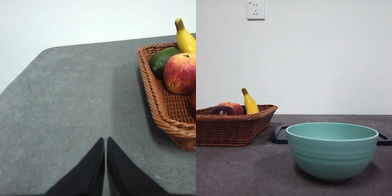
(1) Compute the depth of the green fruit located at 163,60 in camera coordinates. In centimetres, please. Tell me briefly.
Solution: Depth: 36.3 cm.
(2) Compute the depth of the surface at 50,162 in camera coordinates. In centimetres, please. Tell me briefly.
Solution: Depth: 26.3 cm.
(3) Compute the depth of the surface at 78,95 in camera coordinates. In centimetres, please. Tell me briefly.
Solution: Depth: 40.5 cm.
